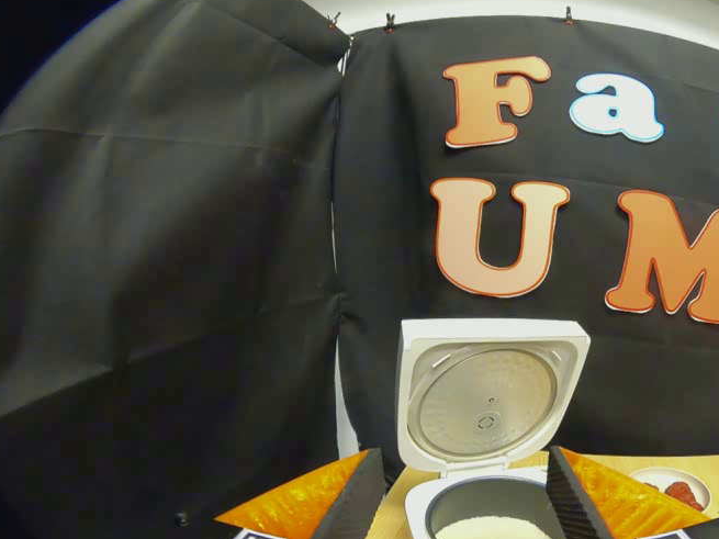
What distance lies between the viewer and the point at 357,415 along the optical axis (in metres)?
0.98

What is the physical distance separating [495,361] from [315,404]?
67.2 cm

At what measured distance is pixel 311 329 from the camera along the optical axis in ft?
2.92

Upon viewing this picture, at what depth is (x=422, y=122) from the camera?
848mm

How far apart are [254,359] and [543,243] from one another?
0.70m

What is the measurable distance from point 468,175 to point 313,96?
498mm

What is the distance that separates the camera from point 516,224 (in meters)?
0.73

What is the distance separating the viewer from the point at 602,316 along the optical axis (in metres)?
0.62

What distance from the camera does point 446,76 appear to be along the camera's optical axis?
80.5cm

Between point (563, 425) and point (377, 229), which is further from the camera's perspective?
point (377, 229)

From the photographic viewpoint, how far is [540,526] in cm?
32.4

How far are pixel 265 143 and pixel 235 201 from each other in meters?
0.18

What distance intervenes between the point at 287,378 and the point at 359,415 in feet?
1.04

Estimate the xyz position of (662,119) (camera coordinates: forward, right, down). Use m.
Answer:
(0.533, 0.663, -0.458)

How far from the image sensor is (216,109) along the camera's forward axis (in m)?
0.61

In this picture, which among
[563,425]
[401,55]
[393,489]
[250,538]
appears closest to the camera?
[250,538]

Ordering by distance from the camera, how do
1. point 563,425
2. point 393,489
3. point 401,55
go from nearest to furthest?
1. point 393,489
2. point 563,425
3. point 401,55

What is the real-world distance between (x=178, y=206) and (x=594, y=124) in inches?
34.97

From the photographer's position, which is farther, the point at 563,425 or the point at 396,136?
the point at 396,136

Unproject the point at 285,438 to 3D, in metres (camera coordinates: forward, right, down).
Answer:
(0.771, -0.211, 0.455)

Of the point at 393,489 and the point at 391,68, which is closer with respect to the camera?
the point at 393,489

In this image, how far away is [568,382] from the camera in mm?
347

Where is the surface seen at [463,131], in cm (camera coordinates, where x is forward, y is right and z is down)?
(78.2, 23.0, -39.5)
